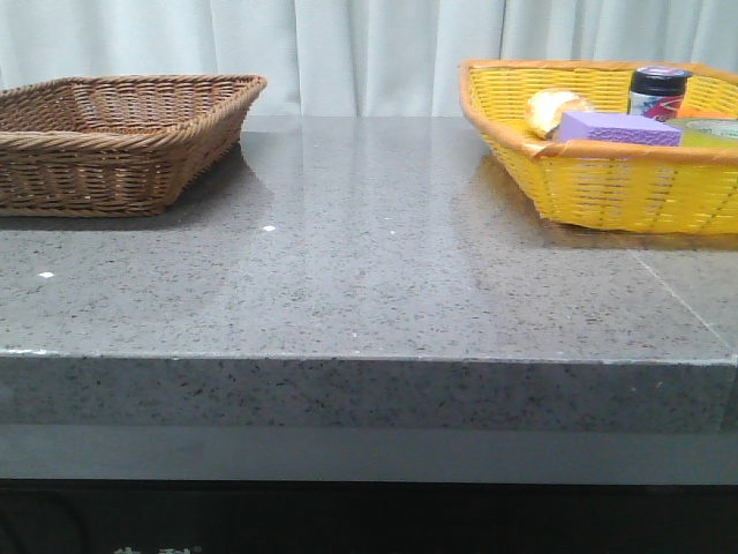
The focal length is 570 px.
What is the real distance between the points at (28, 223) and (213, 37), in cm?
49.2
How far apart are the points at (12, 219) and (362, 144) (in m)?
0.551
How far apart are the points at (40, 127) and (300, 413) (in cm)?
49.3
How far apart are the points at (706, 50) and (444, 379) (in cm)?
77.5
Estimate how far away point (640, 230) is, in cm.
37.2
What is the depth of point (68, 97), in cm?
64.5
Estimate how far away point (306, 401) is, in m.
0.259
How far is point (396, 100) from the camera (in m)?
0.831
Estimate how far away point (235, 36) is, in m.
0.792
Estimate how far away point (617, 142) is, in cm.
37.0
